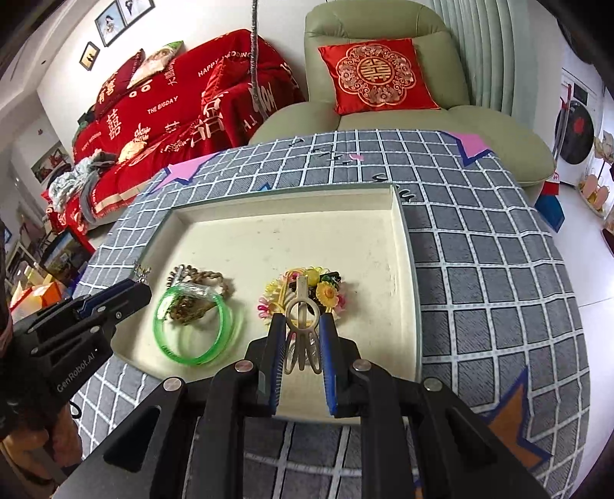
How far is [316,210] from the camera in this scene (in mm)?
258

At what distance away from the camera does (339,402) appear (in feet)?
0.207

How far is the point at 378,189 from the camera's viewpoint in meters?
0.221

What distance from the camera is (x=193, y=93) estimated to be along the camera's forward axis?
111.4 cm

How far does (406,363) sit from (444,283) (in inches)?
3.12

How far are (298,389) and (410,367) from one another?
0.262ft

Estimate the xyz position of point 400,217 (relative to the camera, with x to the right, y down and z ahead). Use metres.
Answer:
(0.087, -0.039, 0.192)

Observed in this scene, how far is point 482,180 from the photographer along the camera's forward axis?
0.244 m

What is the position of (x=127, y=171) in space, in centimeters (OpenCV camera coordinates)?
(-102.2, -53.3, 103.7)

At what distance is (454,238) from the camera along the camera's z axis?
0.661 feet

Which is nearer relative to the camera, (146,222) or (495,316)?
(495,316)

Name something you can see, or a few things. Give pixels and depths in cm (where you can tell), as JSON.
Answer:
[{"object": "gold hair clip", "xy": [302, 319], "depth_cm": 12.9}, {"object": "green bangle", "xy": [192, 326]}, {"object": "brown braided cord", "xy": [203, 277]}]

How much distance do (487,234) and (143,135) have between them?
201.8 centimetres

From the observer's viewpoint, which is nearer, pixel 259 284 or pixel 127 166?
pixel 259 284

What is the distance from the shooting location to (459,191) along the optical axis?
241 mm

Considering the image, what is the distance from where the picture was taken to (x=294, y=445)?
0.128 metres

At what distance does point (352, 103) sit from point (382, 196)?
73.1 cm

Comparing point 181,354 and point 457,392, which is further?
point 181,354
